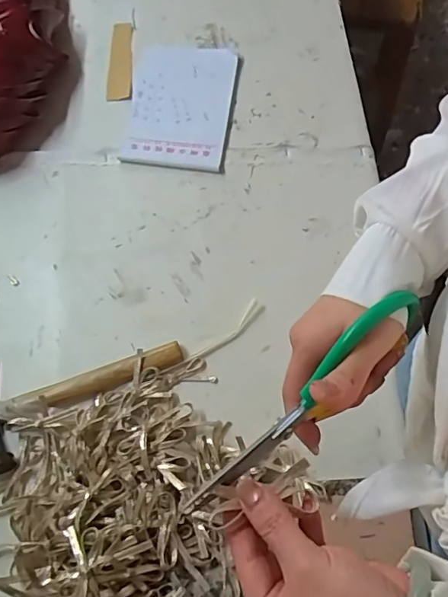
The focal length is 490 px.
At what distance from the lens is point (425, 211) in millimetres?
325

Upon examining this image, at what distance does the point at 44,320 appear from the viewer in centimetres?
63.7

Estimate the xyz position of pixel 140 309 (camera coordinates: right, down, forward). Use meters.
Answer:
(-0.105, 0.014, 0.632)

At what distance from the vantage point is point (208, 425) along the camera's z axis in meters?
0.563

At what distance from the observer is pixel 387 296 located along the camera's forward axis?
0.972 ft

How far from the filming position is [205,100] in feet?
2.455

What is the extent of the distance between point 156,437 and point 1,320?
25.7 centimetres

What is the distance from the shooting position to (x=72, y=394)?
1.919ft

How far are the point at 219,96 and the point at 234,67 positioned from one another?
2.38 inches

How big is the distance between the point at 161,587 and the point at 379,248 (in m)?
0.401

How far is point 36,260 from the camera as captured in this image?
26.16 inches

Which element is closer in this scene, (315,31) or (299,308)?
(299,308)

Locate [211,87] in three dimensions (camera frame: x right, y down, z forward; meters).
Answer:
(-0.019, -0.324, 0.764)

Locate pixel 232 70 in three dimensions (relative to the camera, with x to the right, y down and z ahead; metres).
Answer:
(0.013, -0.355, 0.770)

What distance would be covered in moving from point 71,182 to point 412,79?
4.849 ft

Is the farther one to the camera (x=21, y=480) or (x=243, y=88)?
(x=243, y=88)

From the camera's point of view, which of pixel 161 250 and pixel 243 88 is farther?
pixel 243 88

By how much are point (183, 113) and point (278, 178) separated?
181 millimetres

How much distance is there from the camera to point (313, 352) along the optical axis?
1.036 ft

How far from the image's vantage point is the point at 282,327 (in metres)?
0.617

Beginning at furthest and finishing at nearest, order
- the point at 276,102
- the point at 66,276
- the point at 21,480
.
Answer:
1. the point at 276,102
2. the point at 66,276
3. the point at 21,480

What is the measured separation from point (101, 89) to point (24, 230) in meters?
0.274

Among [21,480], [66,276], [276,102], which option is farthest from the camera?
[276,102]
